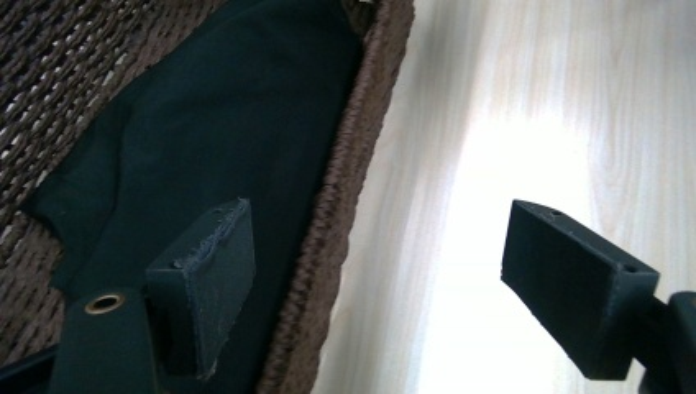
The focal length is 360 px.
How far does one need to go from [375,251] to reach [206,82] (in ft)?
0.55

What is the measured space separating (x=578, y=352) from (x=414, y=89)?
0.26 metres

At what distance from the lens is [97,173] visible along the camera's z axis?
26.3 cm

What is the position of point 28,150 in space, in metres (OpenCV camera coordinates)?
(-0.249, -0.037, 0.275)

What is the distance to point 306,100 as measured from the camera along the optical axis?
0.26 m

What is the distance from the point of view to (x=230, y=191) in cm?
23.9

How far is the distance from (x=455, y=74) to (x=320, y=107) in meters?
0.13

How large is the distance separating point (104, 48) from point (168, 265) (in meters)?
0.34

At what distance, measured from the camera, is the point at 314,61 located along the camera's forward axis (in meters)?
0.27

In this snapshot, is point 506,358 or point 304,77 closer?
point 506,358

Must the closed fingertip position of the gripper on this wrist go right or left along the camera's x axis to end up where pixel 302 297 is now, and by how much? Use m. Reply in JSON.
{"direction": "left", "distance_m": 0.027}

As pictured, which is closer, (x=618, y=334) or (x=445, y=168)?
(x=618, y=334)

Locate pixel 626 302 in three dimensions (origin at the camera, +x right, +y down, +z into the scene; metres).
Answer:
(0.052, 0.020, 0.066)

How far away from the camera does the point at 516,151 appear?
27.9 cm

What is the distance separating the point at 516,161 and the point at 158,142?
259 mm

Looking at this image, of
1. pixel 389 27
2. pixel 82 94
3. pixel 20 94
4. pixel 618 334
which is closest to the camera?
pixel 618 334

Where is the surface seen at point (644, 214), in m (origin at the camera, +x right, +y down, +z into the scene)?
(0.213, 0.012, 0.254)

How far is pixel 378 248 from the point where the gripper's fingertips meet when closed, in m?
0.15

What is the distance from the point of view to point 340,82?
10.77 inches

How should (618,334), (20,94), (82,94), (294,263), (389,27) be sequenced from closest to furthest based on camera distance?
(618,334) → (389,27) → (294,263) → (20,94) → (82,94)

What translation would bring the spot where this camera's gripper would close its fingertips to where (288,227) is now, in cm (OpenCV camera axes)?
(-4.9, 1.2, 12.0)

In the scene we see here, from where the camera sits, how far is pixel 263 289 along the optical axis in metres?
0.22

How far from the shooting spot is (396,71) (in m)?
0.29

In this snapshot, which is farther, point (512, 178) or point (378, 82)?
point (512, 178)

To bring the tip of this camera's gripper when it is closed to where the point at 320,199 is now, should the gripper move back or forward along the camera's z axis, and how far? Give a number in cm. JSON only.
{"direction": "forward", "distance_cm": 3.3}

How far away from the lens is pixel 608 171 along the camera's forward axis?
0.875 ft

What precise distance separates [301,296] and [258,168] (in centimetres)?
13.2
